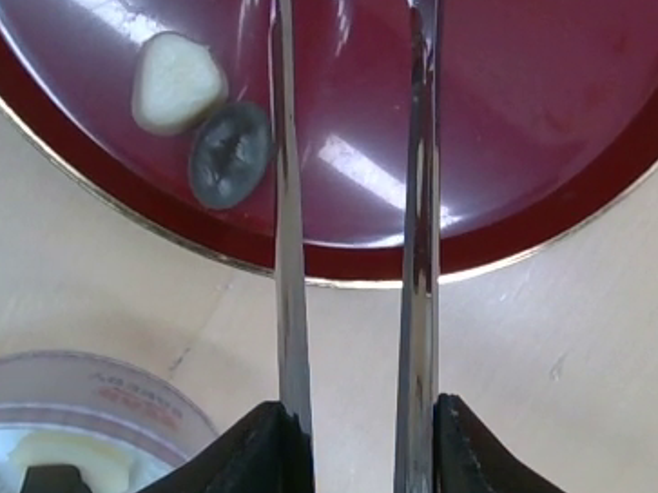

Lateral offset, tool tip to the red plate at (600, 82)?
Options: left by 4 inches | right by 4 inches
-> right by 4 inches
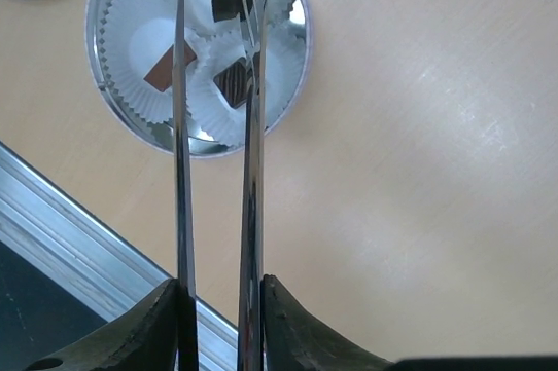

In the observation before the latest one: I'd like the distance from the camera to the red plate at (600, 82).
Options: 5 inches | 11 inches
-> 11 inches
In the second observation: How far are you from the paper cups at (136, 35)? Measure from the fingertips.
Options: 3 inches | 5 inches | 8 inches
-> 8 inches
